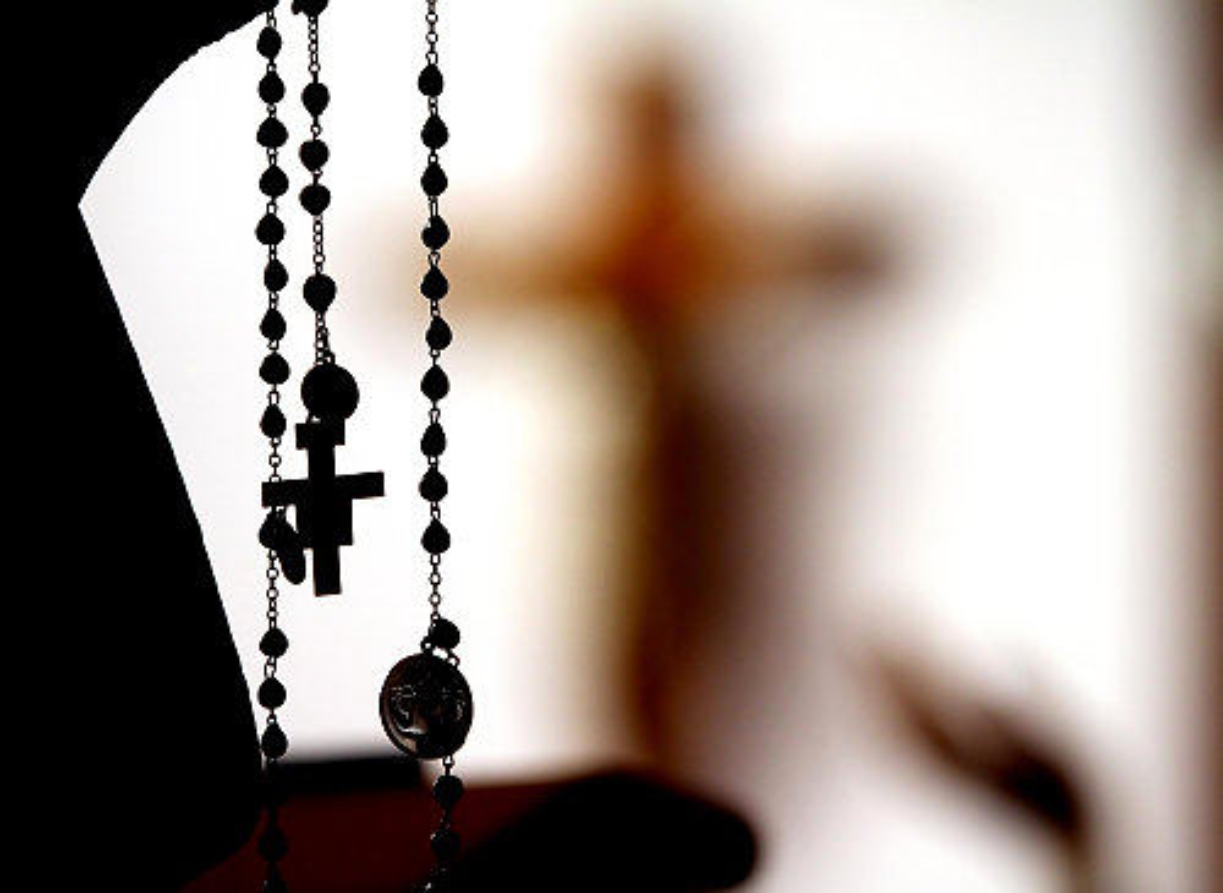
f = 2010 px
How long is the metal crucifix located at (324, 500), measured along its longest visible side? Answer in centimetres. Number only.
Answer:
3.8
the round rosary medal located at (426, 708) how wide
Answer in centimetres. Number only.
Answer:
2.0
Set the gripper width for the metal crucifix located at (324, 500): how wide is it? Answer in centimetres. Number only.
Answer:
2.6
I need the actual distance from the round rosary medal located at (426, 708) to the metal crucifix located at (324, 500), not the on-screen one. Answer in centimetres. Number only.
Answer:
5.2
